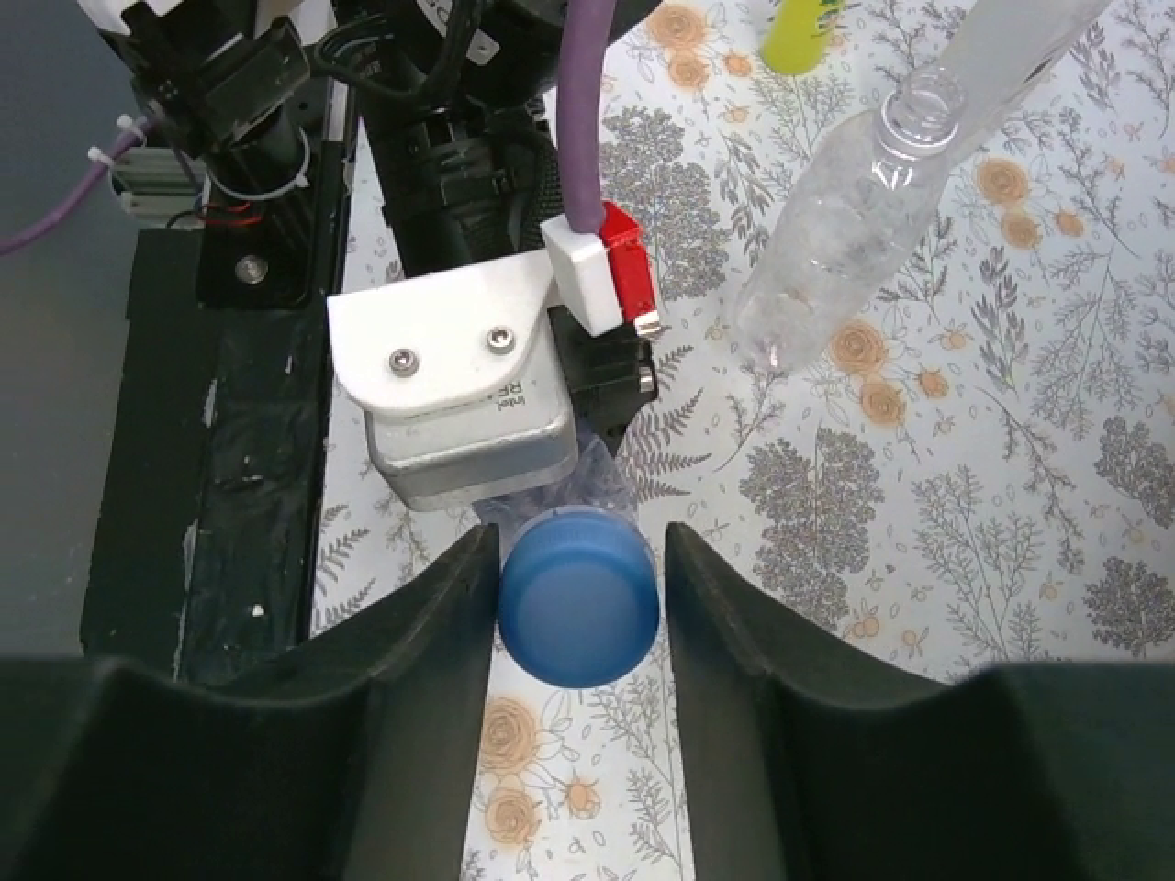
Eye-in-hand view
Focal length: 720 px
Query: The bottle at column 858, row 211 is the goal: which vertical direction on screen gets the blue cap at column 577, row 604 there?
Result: up
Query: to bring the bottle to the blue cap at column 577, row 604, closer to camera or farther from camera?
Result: closer
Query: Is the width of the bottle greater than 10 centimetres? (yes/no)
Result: No.
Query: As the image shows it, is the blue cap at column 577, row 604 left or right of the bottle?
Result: left
